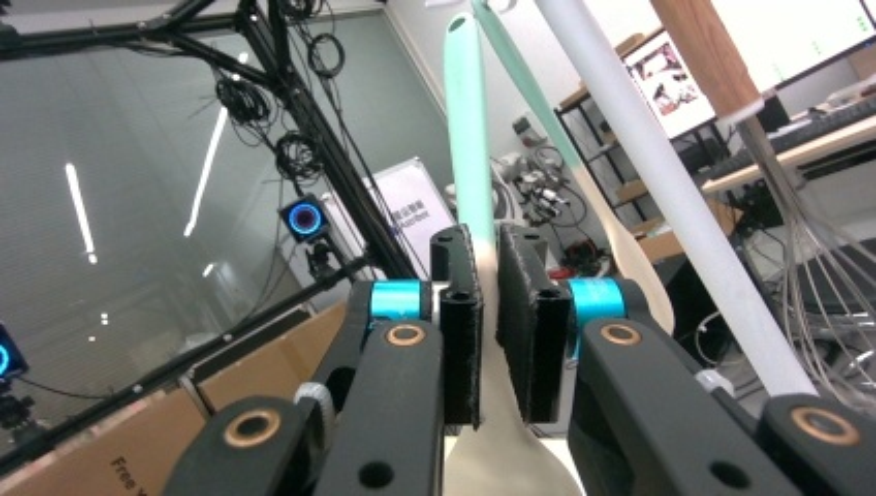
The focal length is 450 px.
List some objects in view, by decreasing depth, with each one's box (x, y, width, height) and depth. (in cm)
1. black metal frame: [554, 93, 175, 128], 318.9 cm
2. cardboard box: [616, 180, 33, 25], 303.9 cm
3. white sign: [322, 159, 133, 120], 259.2 cm
4. cardboard box: [630, 200, 112, 62], 242.6 cm
5. cardboard box: [196, 304, 149, 107], 203.4 cm
6. cardboard box: [4, 391, 201, 105], 168.4 cm
7. black metal frame: [0, 0, 415, 279], 159.2 cm
8. computer monitor: [624, 0, 252, 138], 131.9 cm
9. black keyboard: [707, 97, 169, 83], 125.2 cm
10. wooden desk: [700, 116, 176, 78], 120.0 cm
11. white tube: [535, 0, 281, 395], 20.9 cm

